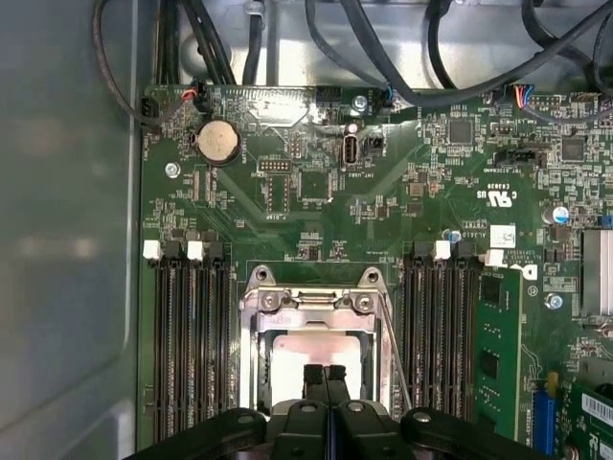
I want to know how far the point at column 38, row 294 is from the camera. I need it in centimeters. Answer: 12.4
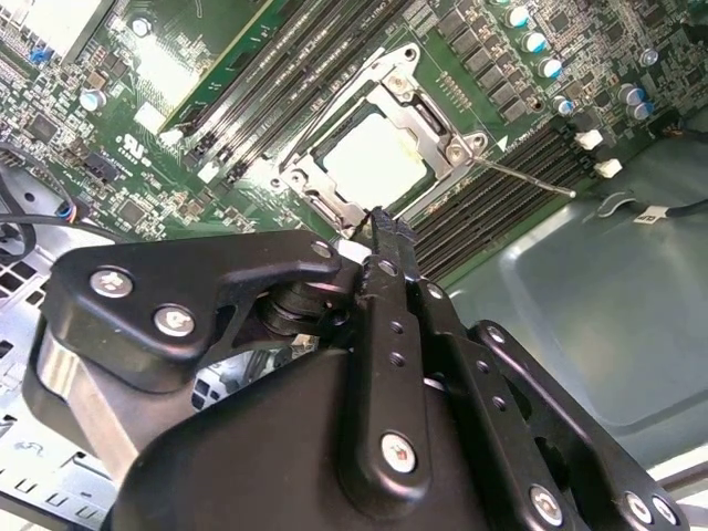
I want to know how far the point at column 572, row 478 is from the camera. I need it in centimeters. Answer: 8.8
